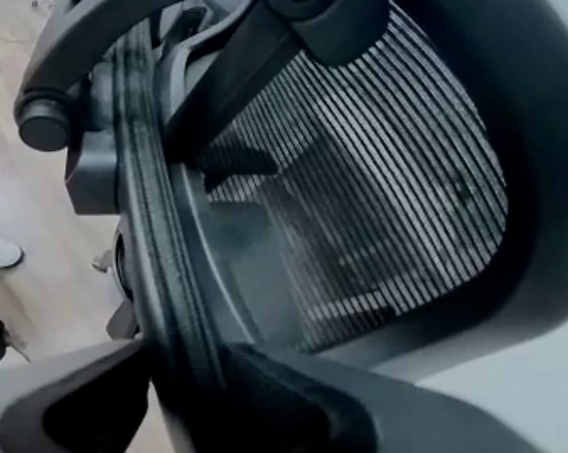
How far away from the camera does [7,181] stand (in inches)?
28.18

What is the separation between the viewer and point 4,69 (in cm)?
81.5

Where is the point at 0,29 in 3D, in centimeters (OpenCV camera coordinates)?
(-203.4, -160.1, 83.8)

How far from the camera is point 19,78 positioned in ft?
2.88

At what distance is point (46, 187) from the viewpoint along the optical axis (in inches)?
33.21

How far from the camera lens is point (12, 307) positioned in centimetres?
60.2

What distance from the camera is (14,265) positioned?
657 millimetres

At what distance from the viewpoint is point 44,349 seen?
637 mm

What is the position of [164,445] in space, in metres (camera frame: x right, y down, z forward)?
(-0.426, 0.931, 0.789)

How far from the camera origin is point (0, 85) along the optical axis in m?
0.78

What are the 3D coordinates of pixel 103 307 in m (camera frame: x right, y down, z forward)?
(-0.727, 0.353, 0.852)

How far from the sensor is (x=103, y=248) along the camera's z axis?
0.94 metres

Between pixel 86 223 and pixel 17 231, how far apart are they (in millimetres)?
323

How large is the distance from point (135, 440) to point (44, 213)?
42.57 inches
